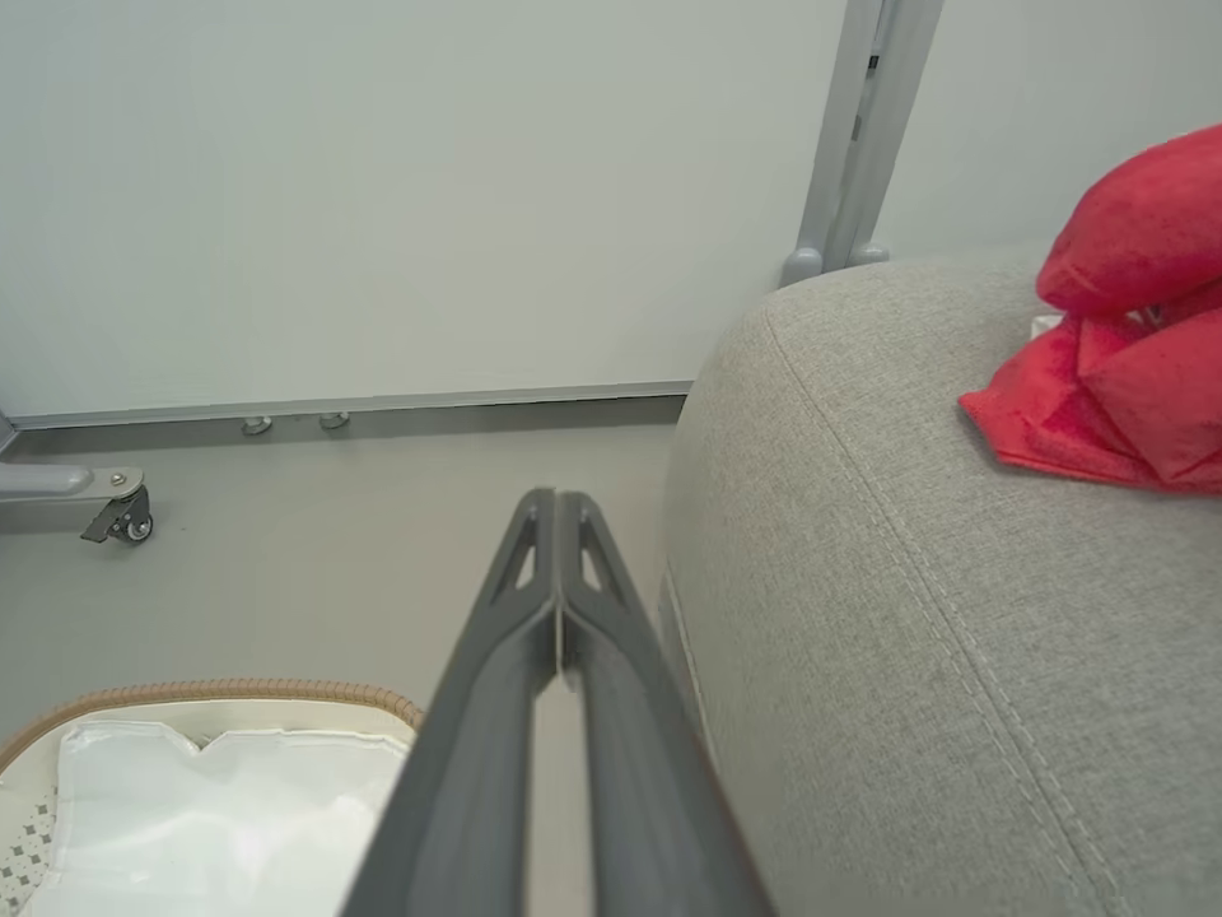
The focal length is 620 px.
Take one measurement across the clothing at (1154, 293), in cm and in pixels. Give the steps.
Actual size ≈ 12.1 cm
Opposite edges: (1154, 147), (1154, 489)
Apparent size = 489 - 147 = 342 px
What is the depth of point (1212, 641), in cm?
17.3
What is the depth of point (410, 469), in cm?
76.7
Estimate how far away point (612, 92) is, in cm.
54.2
